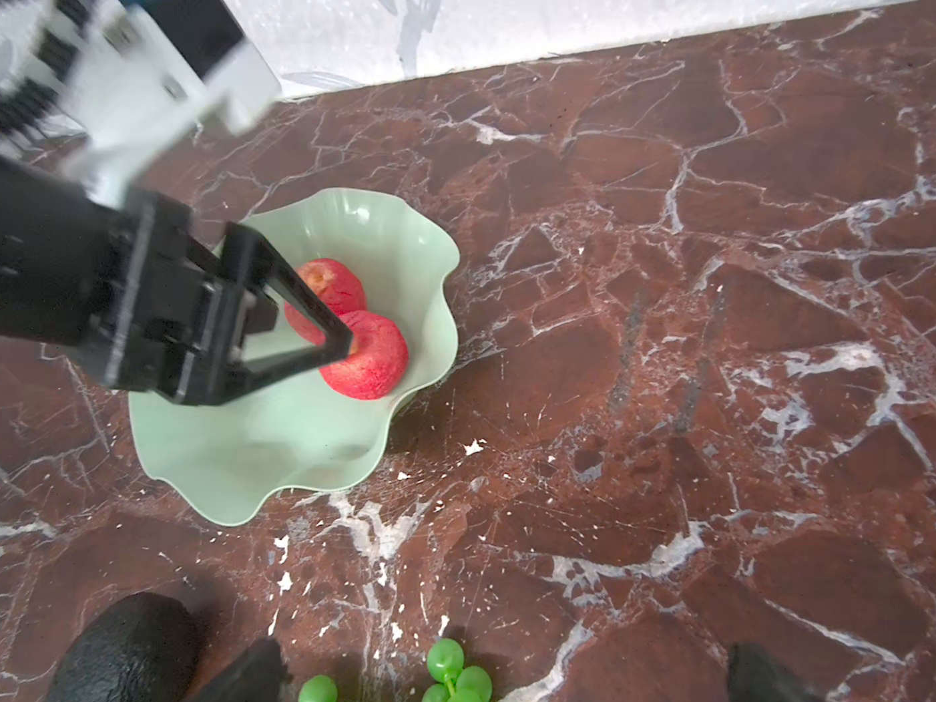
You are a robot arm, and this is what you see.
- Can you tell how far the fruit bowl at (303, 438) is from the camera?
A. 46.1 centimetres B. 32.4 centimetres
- B
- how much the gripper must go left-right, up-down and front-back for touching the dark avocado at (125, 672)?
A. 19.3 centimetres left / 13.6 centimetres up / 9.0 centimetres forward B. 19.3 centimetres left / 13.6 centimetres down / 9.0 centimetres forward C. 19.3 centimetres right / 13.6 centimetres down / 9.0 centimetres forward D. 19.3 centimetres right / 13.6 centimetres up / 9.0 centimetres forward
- B
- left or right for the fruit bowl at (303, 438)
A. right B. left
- B
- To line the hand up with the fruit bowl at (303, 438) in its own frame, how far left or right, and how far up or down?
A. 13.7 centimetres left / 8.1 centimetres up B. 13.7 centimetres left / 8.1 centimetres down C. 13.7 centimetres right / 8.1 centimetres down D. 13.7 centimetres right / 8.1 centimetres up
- B
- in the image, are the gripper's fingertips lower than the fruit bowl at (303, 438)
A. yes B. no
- A
